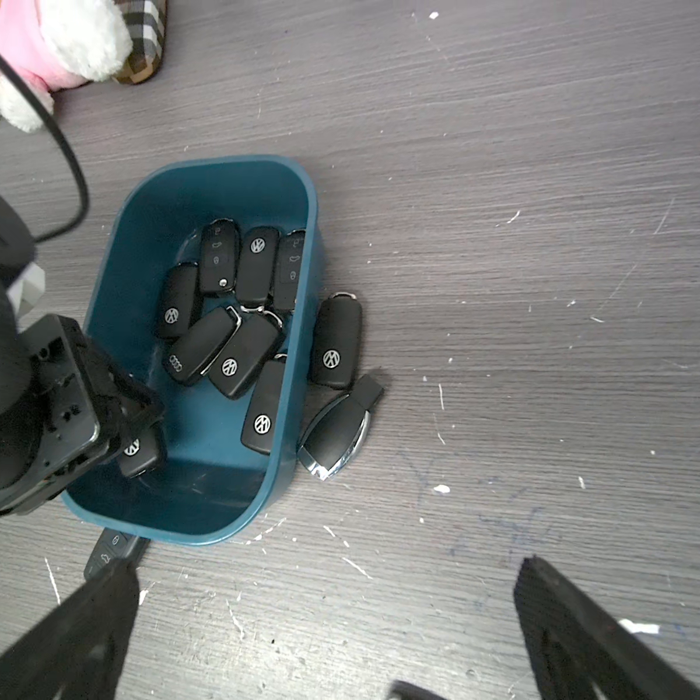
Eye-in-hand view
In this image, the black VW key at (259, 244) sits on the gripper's left.
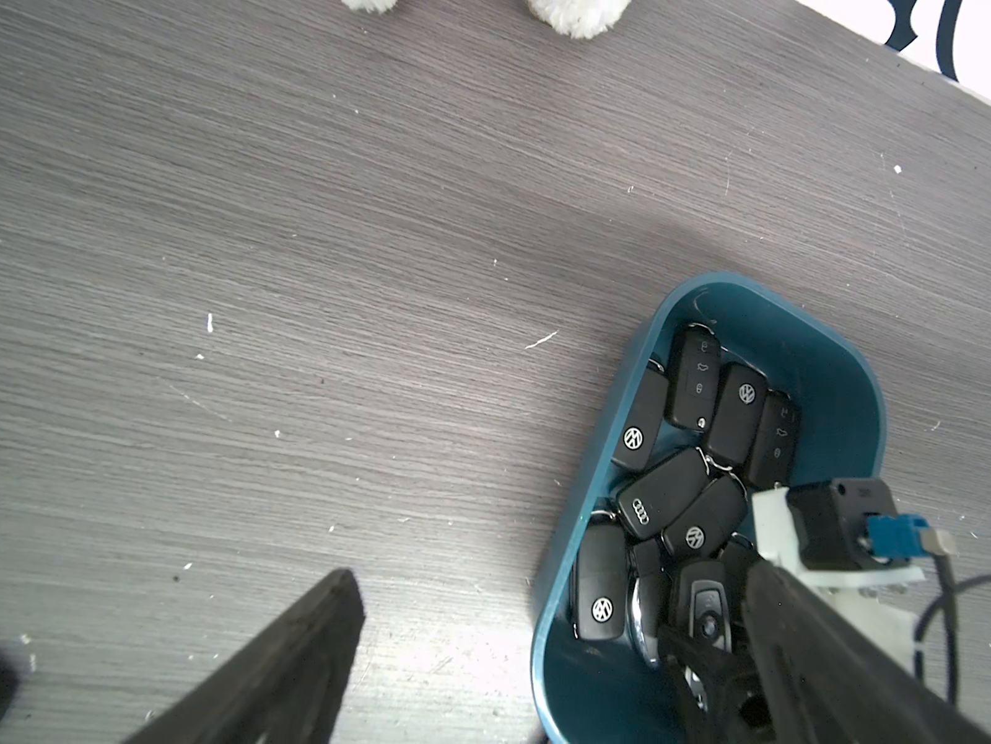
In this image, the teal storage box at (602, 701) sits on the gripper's right.
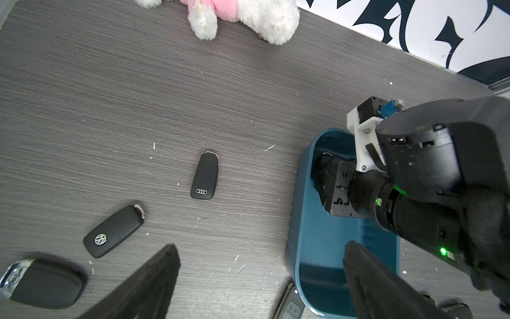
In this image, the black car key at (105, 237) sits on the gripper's left.
